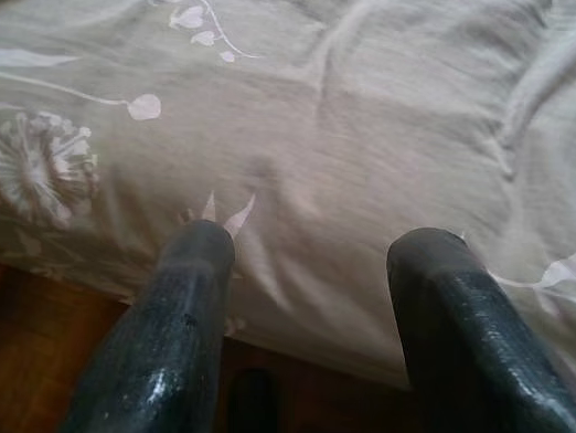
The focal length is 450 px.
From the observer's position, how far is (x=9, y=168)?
30.0 centimetres

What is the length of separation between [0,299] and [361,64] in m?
0.769

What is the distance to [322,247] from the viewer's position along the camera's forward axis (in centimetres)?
29.1

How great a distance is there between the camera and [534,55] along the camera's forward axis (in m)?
0.329

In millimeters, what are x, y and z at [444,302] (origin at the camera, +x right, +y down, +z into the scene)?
(25, 14, 71)

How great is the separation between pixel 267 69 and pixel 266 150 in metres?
0.063

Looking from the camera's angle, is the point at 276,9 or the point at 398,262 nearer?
the point at 398,262

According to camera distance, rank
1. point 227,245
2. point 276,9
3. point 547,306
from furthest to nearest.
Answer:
point 276,9
point 547,306
point 227,245

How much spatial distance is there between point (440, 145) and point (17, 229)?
1.003ft

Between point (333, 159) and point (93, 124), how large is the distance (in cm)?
16.7

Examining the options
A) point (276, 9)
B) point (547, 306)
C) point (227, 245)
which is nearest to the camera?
point (227, 245)

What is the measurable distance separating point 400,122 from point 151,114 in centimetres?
17.2

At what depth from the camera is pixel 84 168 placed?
0.299 m

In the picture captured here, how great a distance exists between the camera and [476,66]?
325mm

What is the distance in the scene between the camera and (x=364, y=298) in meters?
0.291

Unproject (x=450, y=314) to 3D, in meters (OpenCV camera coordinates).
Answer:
(0.025, 0.015, 0.068)

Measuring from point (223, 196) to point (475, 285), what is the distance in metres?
0.237

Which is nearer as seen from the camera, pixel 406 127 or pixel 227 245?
pixel 227 245

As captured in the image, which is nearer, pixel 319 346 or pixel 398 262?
pixel 398 262

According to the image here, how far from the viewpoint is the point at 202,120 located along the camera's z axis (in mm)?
305

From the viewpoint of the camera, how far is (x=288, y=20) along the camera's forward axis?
330 millimetres

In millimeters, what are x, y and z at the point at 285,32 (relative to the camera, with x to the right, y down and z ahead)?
(-2, -135, 327)

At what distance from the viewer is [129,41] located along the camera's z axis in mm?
319
